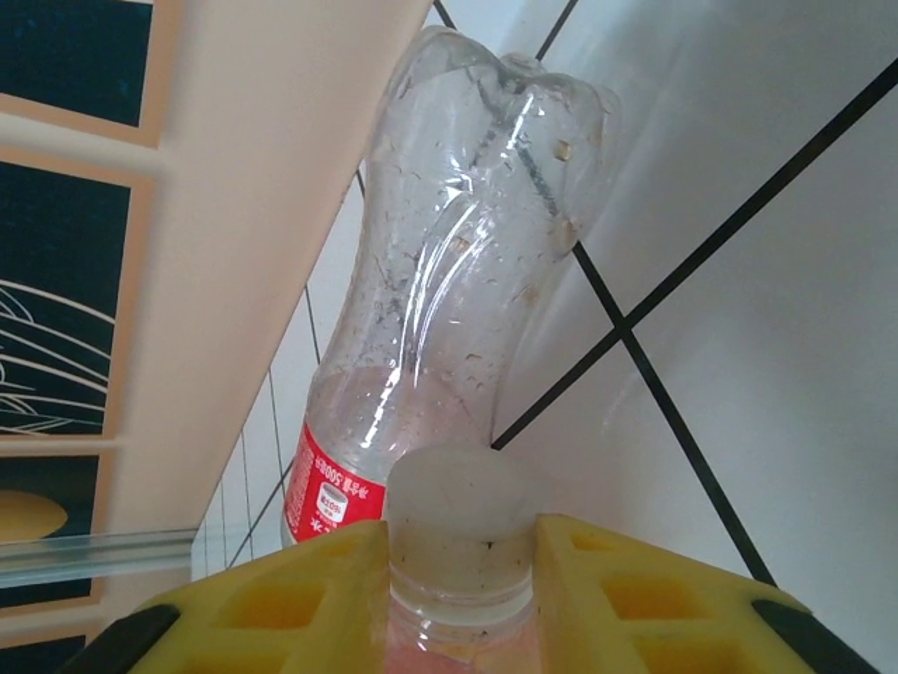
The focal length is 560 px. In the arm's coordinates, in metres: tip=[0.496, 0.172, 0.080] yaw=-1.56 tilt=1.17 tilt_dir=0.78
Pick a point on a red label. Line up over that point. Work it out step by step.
Red label: at (329, 497)
Going straight down, the gripper lands at: (495, 544)
Error right in the image ~ -0.087 m
Error up in the image ~ 0.008 m
Image right, in the arm's axes = (cos(yaw), sin(yaw)) = (cos(-1.56), sin(-1.56)) = (0.011, -1.000)
Image up, in the arm's axes = (-sin(yaw), cos(yaw)) = (1.000, 0.011)
Move = error right * image right + error up * image up = -0.087 * (0.011, -1.000) + 0.008 * (1.000, 0.011) = (0.007, 0.087) m
Goal = tip + move = (0.496, 0.172) + (0.007, 0.087) = (0.503, 0.259) m
Distance to move = sqrt(0.007**2 + 0.087**2) = 0.087 m
Already lined up (within 0.02 m)? 0.087 >= 0.02, so no
